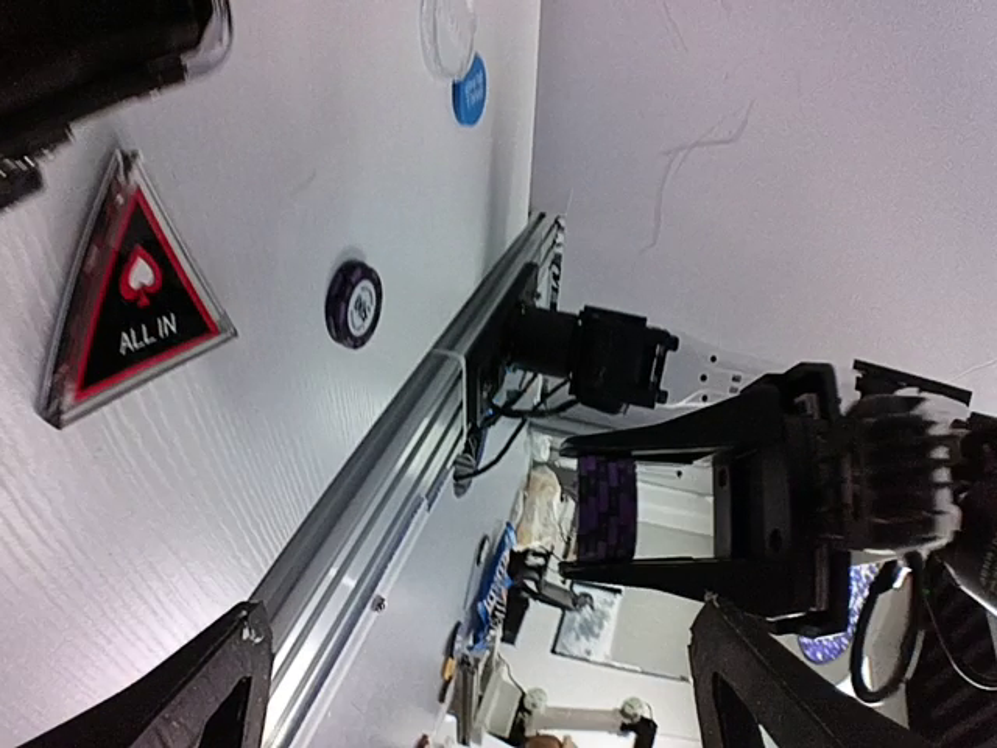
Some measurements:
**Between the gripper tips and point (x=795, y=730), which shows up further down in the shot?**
point (x=795, y=730)

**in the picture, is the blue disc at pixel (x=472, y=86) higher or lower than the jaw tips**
higher

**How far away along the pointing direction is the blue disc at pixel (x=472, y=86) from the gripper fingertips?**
29.8cm

